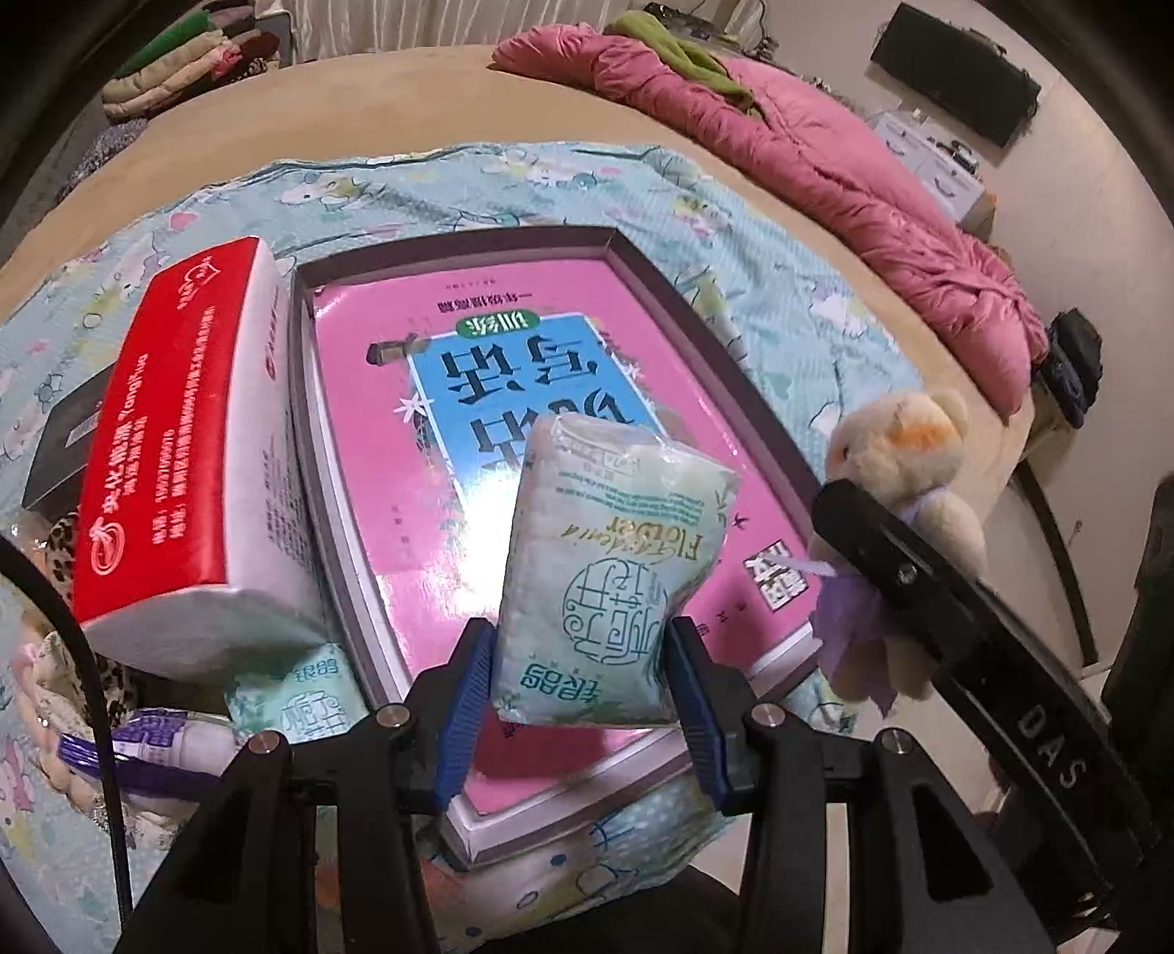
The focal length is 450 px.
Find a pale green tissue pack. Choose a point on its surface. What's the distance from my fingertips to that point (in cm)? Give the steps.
Where the fingertips would meet: at (582, 631), depth ≈ 13.1 cm
Pale green tissue pack: at (613, 580), depth ≈ 9.9 cm
Forward = object depth − fingertip depth = 9.9 − 13.1 = -3.2 cm
Right of the fingertips ≈ 0.7 cm
Down from the fingertips ≈ -2.0 cm
Straight-line distance = √(forward² + right² + down²) = √((-3.2)² + 0.7² + (-2.0)²) = 3.8 cm
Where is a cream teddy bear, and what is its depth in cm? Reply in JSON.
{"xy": [903, 470], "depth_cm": 10.7}
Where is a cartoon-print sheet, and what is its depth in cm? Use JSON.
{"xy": [646, 184], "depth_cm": 41.1}
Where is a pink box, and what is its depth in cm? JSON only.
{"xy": [514, 412], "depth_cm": 22.1}
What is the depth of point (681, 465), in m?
0.104
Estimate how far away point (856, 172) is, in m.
0.481
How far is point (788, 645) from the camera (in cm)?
20.4
